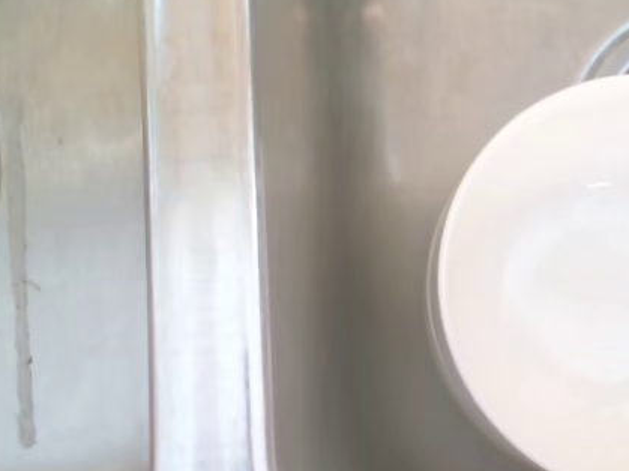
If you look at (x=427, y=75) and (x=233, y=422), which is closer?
(x=233, y=422)

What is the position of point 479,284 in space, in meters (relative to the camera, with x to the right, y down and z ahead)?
(0.062, 0.018, 0.336)

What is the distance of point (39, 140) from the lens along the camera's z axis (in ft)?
1.508

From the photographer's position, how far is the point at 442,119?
434 millimetres

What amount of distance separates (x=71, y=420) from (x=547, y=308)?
0.237m

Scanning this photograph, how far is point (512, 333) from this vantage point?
0.339m

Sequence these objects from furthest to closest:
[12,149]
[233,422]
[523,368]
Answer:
[12,149], [523,368], [233,422]

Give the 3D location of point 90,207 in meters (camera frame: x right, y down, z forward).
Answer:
(-0.109, -0.014, 0.454)

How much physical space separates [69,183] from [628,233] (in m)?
0.267

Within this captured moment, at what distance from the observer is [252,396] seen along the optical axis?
0.245 metres

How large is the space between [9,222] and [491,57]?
0.816 ft

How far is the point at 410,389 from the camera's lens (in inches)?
16.87

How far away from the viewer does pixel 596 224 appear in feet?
1.140

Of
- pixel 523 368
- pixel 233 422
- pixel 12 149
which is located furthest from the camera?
pixel 12 149

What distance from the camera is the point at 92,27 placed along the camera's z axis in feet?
1.513

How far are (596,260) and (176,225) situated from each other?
0.581ft

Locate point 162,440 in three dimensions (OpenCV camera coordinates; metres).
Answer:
(-0.040, 0.055, 0.245)

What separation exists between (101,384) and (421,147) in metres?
0.192

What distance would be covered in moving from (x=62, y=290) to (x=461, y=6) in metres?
0.238

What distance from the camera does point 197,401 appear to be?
0.246 m

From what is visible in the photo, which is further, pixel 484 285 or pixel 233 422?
pixel 484 285

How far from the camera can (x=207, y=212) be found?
0.829ft
